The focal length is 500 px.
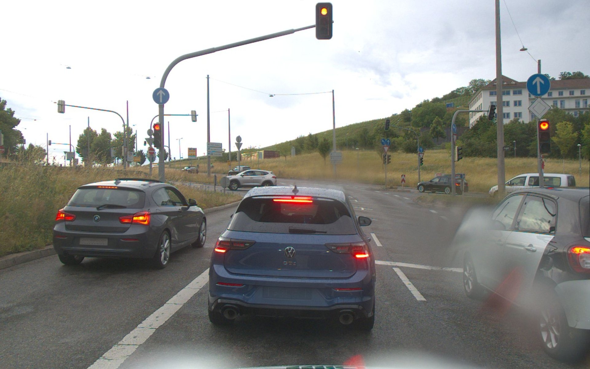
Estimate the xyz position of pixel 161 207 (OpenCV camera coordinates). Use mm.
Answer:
(-2375, 422, 8542)

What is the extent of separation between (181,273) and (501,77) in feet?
81.0

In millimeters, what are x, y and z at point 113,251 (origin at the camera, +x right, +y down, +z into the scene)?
(-2899, 1045, 7726)

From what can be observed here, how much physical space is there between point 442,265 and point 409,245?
114 inches

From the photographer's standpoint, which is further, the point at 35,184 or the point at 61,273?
the point at 35,184

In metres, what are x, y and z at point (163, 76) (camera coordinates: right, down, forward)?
(-4.87, -3.57, 17.74)

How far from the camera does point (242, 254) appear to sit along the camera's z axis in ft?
15.6

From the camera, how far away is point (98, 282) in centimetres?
743

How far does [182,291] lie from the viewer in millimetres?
6765

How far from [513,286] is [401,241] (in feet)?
26.1

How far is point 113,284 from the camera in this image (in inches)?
291

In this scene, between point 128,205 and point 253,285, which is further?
point 128,205

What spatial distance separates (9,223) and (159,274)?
3.27 metres

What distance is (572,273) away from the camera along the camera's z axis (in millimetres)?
4516

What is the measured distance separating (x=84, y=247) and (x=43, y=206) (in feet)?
10.2

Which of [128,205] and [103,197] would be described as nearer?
[128,205]

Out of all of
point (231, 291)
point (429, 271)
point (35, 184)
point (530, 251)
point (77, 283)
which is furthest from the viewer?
point (35, 184)

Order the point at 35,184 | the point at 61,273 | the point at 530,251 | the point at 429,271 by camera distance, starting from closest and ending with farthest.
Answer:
the point at 530,251, the point at 61,273, the point at 429,271, the point at 35,184

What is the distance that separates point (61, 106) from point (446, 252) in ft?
122

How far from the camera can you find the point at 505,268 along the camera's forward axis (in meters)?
5.88

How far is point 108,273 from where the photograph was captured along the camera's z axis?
781 centimetres

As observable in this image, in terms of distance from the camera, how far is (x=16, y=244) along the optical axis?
28.2ft

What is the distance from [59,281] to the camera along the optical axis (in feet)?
24.2
